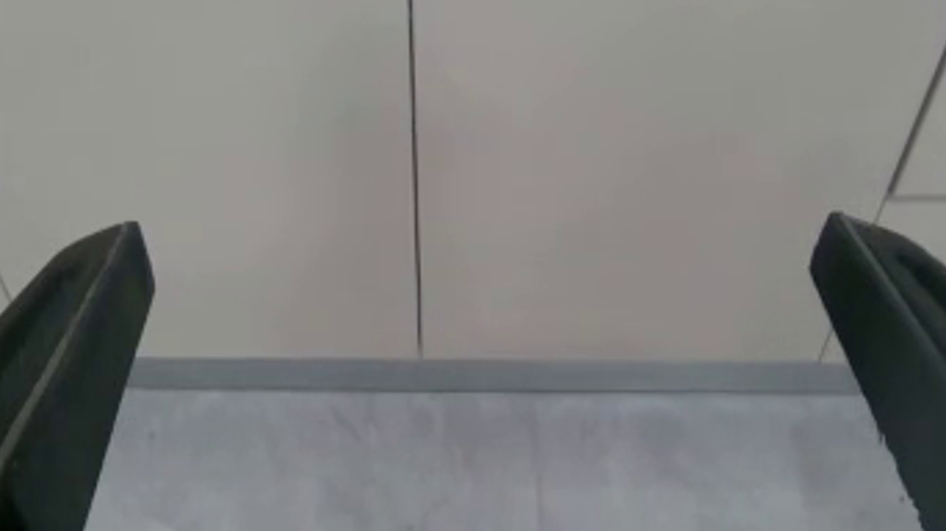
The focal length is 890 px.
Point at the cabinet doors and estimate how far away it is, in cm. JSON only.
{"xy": [648, 29], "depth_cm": 64.1}
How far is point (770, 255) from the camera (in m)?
0.793
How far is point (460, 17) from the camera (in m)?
0.638
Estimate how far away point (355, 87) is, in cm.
67.8
